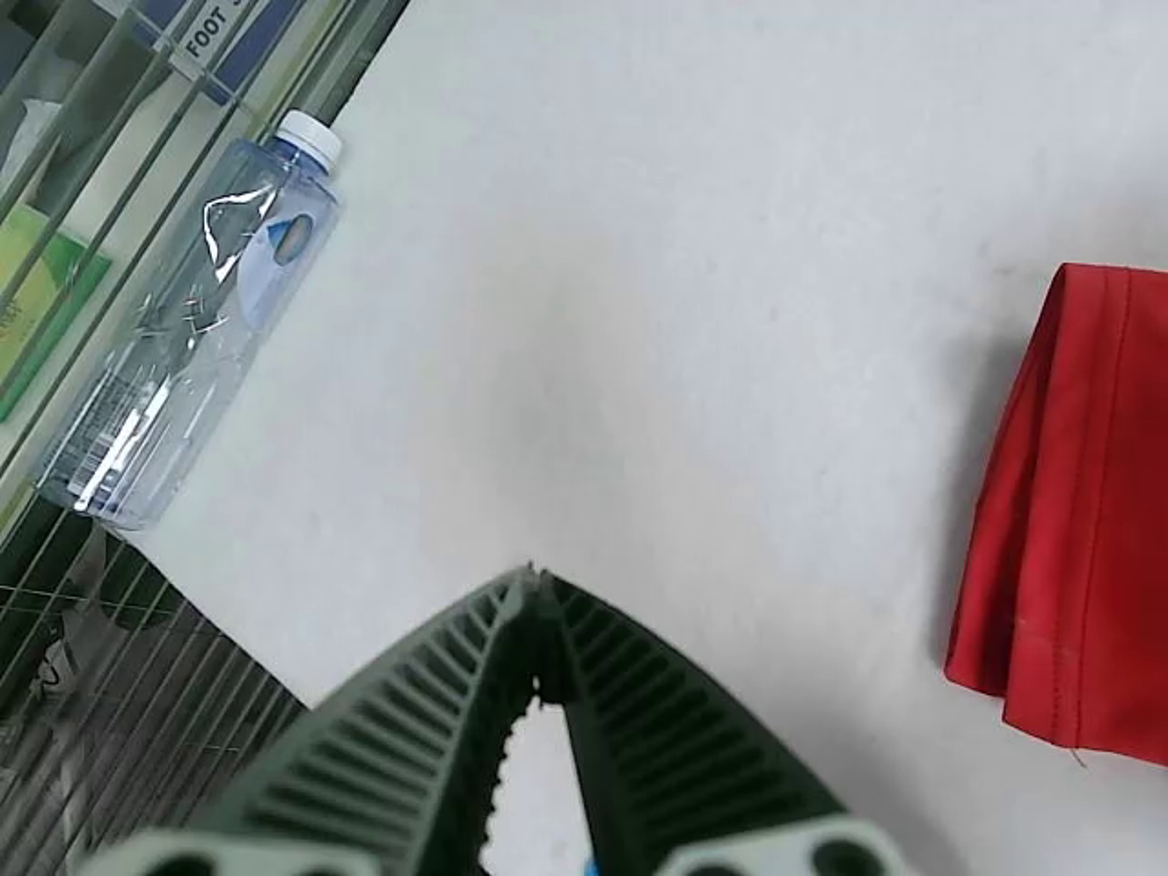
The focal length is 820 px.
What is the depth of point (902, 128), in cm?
33.5
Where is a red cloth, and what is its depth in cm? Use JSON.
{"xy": [1061, 621], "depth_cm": 24.3}
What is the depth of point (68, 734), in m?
1.143
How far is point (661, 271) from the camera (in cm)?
36.1
